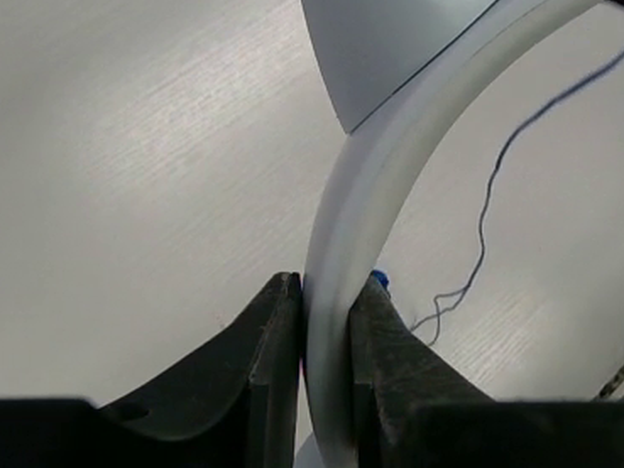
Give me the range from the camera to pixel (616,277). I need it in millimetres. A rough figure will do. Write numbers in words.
four hundred forty-nine millimetres
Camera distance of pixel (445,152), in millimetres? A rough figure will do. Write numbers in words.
four hundred thirty-five millimetres
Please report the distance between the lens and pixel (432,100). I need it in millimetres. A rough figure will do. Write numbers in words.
one hundred fifteen millimetres
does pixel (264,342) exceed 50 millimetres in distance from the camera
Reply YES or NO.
YES
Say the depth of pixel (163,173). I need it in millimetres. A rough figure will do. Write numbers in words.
three hundred ninety-seven millimetres
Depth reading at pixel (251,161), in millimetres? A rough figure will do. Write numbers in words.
four hundred eight millimetres
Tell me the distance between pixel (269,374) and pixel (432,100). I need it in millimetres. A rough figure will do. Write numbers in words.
fifty-five millimetres
